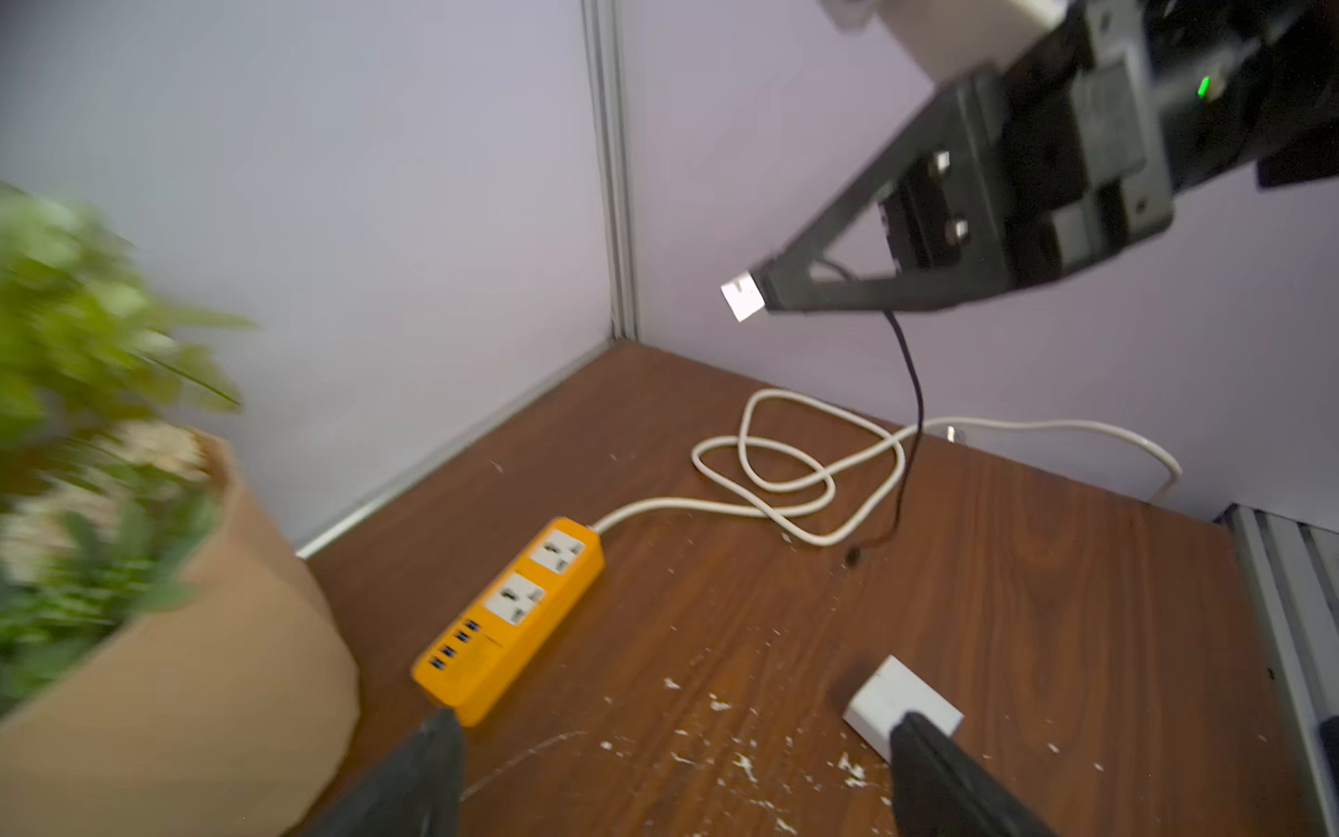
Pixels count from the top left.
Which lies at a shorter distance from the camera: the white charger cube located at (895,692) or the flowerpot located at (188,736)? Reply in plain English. From the camera's viewpoint, the closer of the white charger cube located at (895,692) and the flowerpot located at (188,736) is the flowerpot.
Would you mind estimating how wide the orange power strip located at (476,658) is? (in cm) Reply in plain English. The orange power strip located at (476,658) measures 5.8 cm across.
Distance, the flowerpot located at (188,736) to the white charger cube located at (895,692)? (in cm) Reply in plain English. The Euclidean distance from the flowerpot located at (188,736) to the white charger cube located at (895,692) measures 36.8 cm.
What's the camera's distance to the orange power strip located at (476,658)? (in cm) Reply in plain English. Looking through the camera, the orange power strip located at (476,658) is about 32.5 cm away.
